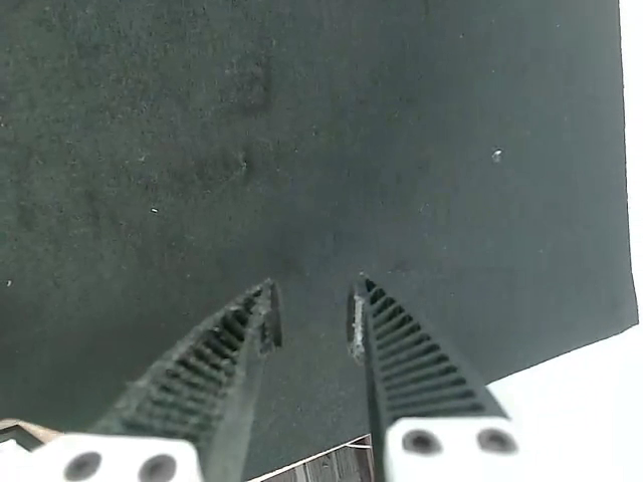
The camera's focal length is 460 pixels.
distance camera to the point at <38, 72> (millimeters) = 219
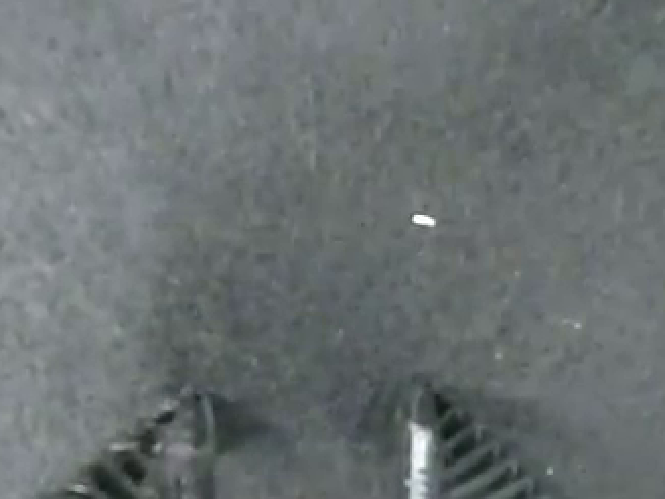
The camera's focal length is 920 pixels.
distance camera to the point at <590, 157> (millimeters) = 113
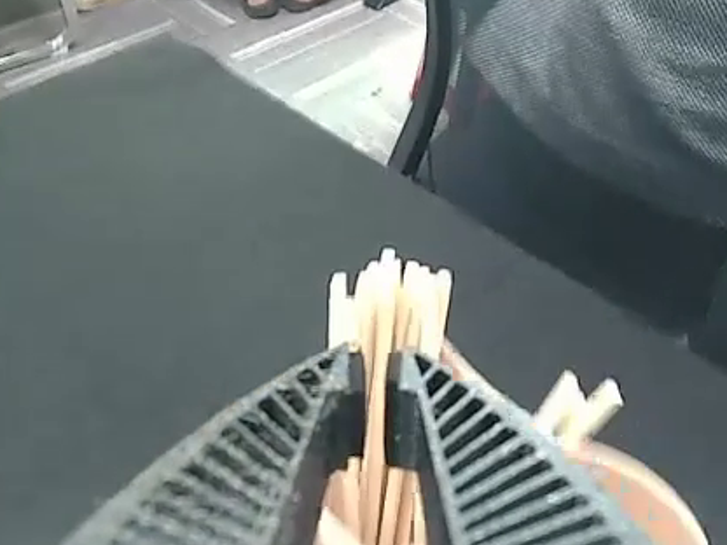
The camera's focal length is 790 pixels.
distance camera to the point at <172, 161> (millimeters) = 589
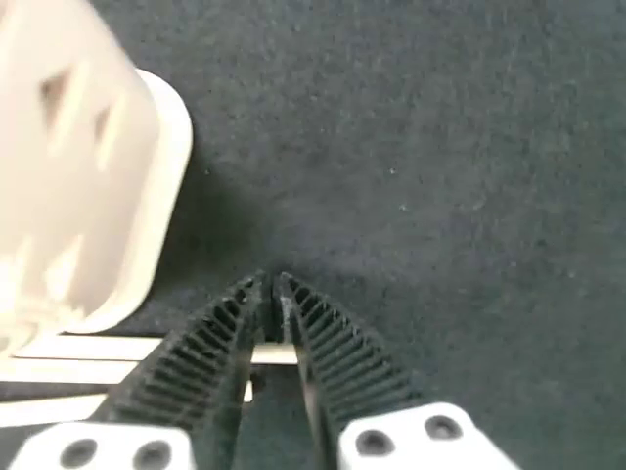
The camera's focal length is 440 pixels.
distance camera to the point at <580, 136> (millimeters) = 142
